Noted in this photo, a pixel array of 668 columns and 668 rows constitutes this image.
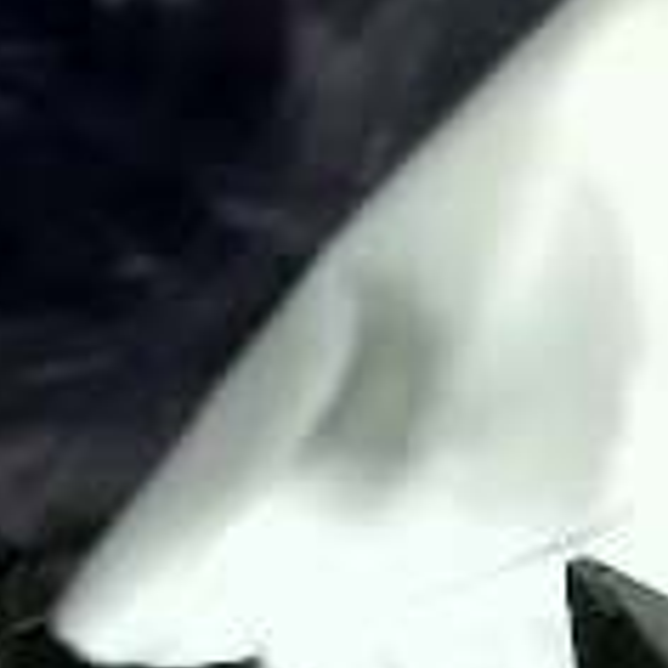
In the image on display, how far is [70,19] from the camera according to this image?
0.484ft

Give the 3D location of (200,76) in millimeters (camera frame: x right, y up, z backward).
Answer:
(-16, 31, -164)

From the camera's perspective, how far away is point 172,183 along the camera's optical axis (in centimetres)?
17.1

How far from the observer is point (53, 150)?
156mm

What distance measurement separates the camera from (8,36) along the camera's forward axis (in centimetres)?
14.4

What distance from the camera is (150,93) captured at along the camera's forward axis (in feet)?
0.527

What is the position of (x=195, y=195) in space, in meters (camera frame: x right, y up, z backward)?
(-0.018, 0.018, -0.175)

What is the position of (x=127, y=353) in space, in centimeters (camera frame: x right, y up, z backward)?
(-2.8, -0.3, -18.3)

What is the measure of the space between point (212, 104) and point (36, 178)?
25 mm

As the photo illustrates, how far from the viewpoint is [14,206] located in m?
0.157

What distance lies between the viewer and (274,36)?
0.168 m

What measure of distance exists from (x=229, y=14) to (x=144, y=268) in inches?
1.37

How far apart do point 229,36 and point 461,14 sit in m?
0.039

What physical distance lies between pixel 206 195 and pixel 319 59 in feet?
0.074

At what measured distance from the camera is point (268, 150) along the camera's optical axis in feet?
0.585

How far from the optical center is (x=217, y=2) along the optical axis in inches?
6.28
